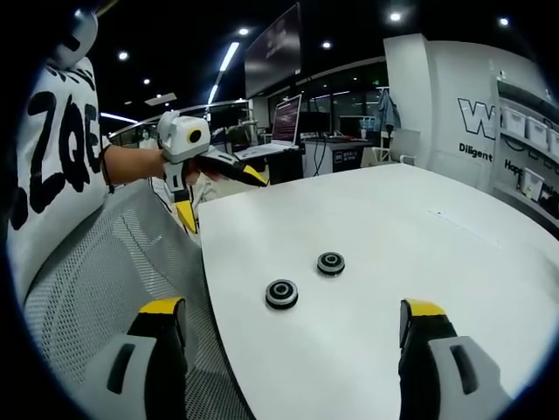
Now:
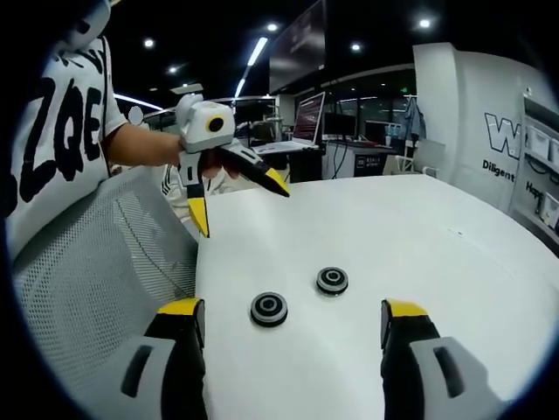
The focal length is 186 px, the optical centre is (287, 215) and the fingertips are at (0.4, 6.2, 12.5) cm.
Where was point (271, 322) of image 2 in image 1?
[285, 304]
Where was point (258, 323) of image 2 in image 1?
[272, 306]
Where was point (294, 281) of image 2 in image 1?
[296, 267]
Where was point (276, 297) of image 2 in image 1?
[286, 283]
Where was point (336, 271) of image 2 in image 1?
[333, 255]
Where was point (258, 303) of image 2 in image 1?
[271, 289]
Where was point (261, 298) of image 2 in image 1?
[274, 285]
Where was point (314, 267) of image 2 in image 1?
[312, 254]
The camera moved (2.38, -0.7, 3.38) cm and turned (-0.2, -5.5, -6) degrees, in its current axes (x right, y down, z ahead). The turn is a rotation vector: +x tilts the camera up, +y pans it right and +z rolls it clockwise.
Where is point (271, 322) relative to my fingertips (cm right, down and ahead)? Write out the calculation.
Same point in image 1: (285, 304)
Lens distortion: significant, but it mostly cancels in the depth
With the camera's turn undone = (285, 304) rotated by (0.2, 5.5, 6) degrees = (294, 304)
Shift in x = 294 - 271 = 23 px
Pixels from centre = 294 - 287 = 7 px
Depth = (focal length * move right - pixels from centre * move ahead) / shift = (186 * 2.38 - 7 * 3.38) / 23 = (442.68 - 23.66) / 23 = 419.02 / 23 = 18.2 cm
Right of the camera: about -1.7 cm
Down from the camera: about 12.0 cm
From the fingertips = (right, down, depth) - fingertips = (-1.7, 12.0, 18.2) - (0.4, 6.2, 12.5) = (-2.1, 5.8, 5.7) cm
Between the fingers? no
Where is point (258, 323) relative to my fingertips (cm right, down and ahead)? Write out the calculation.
Same point in image 1: (272, 306)
Lens distortion: too large to triangulate
Depth: about 18.5 cm
Right of the camera: about -3.3 cm
Down from the camera: about 12.4 cm
From the fingertips = (right, down, depth) - fingertips = (-3.3, 12.4, 18.5) - (0.4, 6.2, 12.5) = (-3.7, 6.2, 6.0) cm
Between the fingers? no
